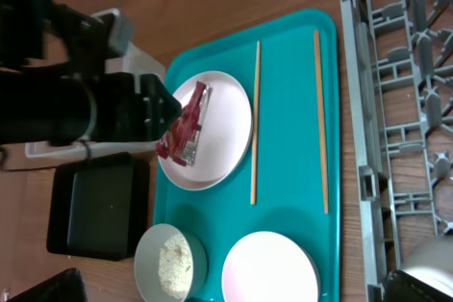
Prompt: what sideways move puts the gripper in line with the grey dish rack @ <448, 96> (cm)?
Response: It's 21.5 centimetres to the right.

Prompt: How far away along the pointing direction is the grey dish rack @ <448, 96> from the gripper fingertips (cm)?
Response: That'd be 24.4 centimetres.

